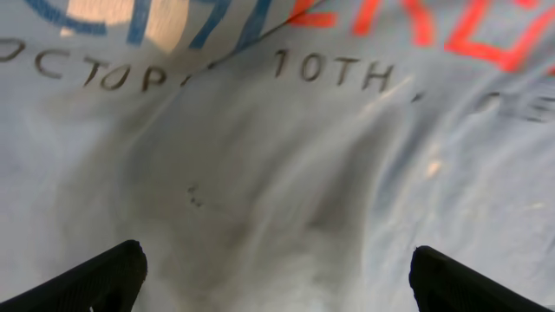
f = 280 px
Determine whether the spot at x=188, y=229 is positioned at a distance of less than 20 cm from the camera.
Yes.
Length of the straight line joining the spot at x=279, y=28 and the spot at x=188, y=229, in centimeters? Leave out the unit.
12.1
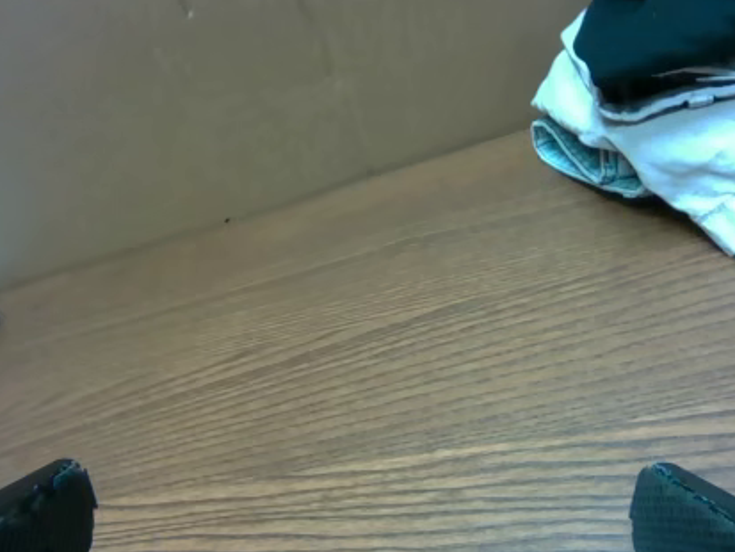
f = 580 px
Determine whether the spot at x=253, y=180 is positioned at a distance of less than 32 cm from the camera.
No.
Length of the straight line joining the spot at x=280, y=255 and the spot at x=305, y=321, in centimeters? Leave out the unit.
12.8
